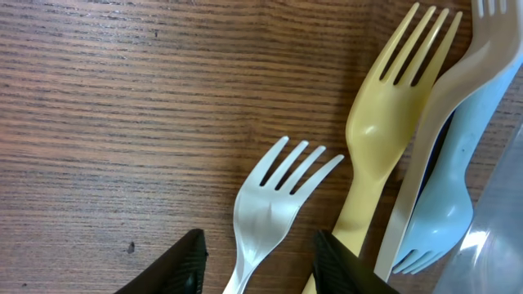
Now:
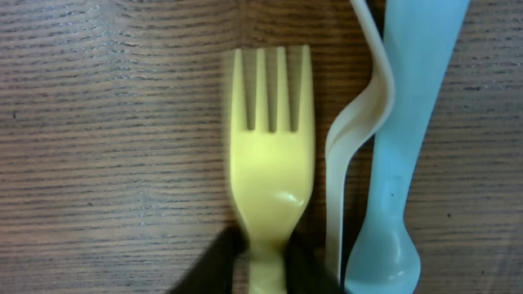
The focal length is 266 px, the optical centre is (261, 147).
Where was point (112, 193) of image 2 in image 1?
[222, 123]
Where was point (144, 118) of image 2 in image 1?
[273, 55]
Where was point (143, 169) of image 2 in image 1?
[258, 103]
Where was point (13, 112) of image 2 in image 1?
[155, 31]
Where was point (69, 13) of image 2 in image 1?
out of view
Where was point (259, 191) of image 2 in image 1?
[364, 132]
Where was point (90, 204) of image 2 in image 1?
[198, 131]
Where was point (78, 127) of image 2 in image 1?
[210, 55]
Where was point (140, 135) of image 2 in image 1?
[266, 70]
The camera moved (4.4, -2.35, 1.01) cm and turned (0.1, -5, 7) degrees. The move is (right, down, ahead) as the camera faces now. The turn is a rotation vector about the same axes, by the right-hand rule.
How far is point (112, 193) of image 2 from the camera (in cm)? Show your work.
Same point in image 1: (222, 123)
Lens distortion: small
With the camera's turn undone = (222, 123) rotated by (-0.1, 5, -7) degrees = (243, 127)
Disparity in x = 243 - 112 = 131 px
Pixels from centre = 243 - 261 = -18 px
Depth = (focal length * move right - pixels from centre * move ahead) / disparity = (266 * 4.4 - (-18) * 1.01) / 131 = (1170.4 - (-18.18)) / 131 = 1188.58 / 131 = 9.1 cm
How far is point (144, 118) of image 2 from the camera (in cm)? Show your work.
Same point in image 1: (273, 55)
Lens distortion: small
With the camera's turn undone = (273, 55) rotated by (-0.1, 5, -7) degrees = (285, 53)
Disparity in x = 285 - 144 = 141 px
Pixels from centre = 285 - 261 = 24 px
Depth = (focal length * move right - pixels from centre * move ahead) / disparity = (266 * 4.4 - 24 * 1.01) / 141 = (1170.4 - 24.24) / 141 = 1146.16 / 141 = 8.1 cm
